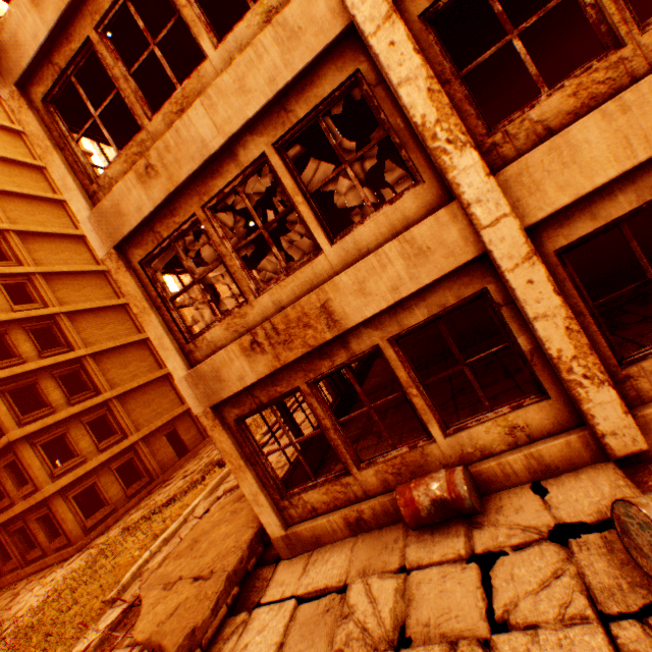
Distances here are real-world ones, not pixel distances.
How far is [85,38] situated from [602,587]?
29.3 ft

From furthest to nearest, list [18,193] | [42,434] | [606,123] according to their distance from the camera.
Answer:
1. [18,193]
2. [42,434]
3. [606,123]

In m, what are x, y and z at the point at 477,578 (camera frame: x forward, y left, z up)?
(3.31, -1.53, -2.56)

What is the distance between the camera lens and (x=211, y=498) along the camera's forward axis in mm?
9992

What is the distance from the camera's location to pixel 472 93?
26.9 feet

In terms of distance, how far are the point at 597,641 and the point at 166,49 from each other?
389 inches

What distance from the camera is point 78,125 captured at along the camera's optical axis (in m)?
6.00

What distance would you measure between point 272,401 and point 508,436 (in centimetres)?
334

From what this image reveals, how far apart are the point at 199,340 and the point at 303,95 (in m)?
3.78

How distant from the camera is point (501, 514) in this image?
380cm

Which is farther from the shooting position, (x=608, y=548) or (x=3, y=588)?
(x=3, y=588)

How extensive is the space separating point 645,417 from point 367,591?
3.68 m

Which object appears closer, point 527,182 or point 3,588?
point 527,182

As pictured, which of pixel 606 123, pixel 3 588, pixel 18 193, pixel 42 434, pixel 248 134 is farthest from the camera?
pixel 18 193

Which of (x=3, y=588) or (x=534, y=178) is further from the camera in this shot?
(x=3, y=588)

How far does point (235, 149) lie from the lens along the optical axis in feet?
14.7

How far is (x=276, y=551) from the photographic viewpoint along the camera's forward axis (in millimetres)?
5633

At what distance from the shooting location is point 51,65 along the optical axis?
16.7 ft

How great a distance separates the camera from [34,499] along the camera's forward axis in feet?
51.6

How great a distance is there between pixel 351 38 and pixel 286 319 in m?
3.48

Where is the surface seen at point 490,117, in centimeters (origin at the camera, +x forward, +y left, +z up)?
(986, -498, 630)

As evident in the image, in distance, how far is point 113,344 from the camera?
2214cm

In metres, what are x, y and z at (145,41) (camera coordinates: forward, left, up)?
(5.91, 3.28, 5.16)
